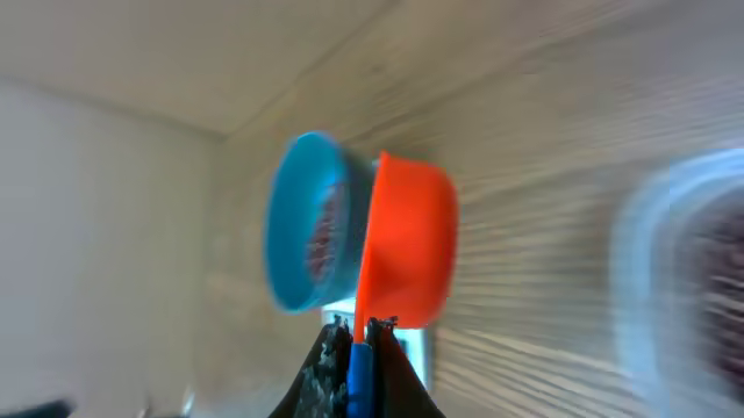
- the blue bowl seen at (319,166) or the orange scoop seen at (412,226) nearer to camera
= orange scoop
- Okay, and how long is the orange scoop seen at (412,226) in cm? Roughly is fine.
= 5
